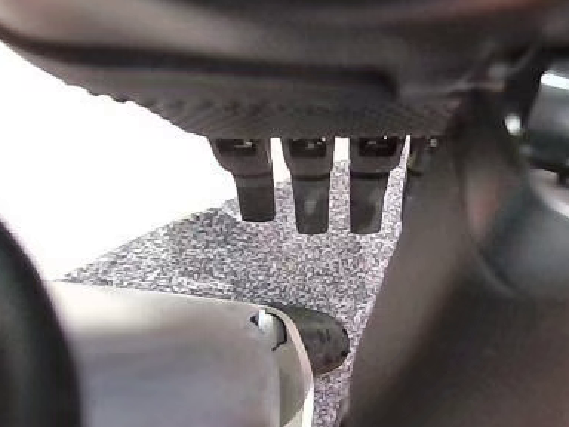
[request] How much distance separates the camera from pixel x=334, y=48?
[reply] 6.0 cm
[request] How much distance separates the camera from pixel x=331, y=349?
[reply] 46.4 cm
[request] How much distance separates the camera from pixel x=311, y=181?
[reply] 16.4 cm
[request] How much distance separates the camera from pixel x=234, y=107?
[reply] 7.7 cm
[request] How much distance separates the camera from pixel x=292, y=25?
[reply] 5.8 cm
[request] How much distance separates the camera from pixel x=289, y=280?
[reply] 52.7 cm
